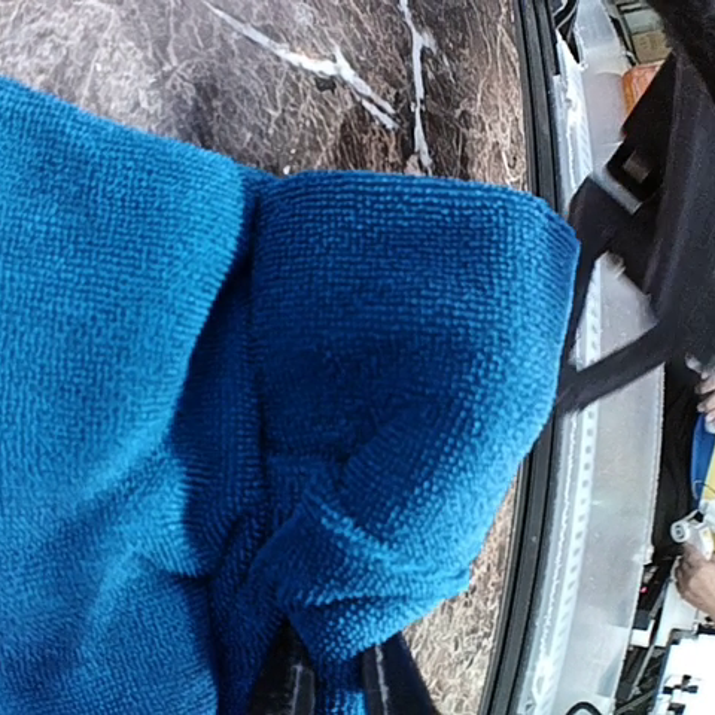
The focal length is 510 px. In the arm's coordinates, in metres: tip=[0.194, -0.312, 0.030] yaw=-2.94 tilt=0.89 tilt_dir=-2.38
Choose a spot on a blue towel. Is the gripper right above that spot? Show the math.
Blue towel: at (194, 401)
Going straight down, the gripper lands at: (285, 606)
Gap right in the picture ≈ -0.019 m
Gap up in the picture ≈ 0.047 m
Picture right, in the arm's axes = (cos(yaw), sin(yaw)) = (cos(-2.94), sin(-2.94)) = (-0.980, -0.200)
Picture up, in the arm's axes = (-sin(yaw), cos(yaw)) = (0.200, -0.980)
Move = gap right × picture right + gap up × picture up = -0.019 × (-0.980, -0.200) + 0.047 × (0.200, -0.980) = (0.028, -0.042) m
New position = tip + move = (0.194, -0.312) + (0.028, -0.042) = (0.222, -0.354) m
Distance to move = √(0.028² + (-0.042)²) = 0.050 m
Lined up (within 0.02 m)? 0.050 ≥ 0.02, so no
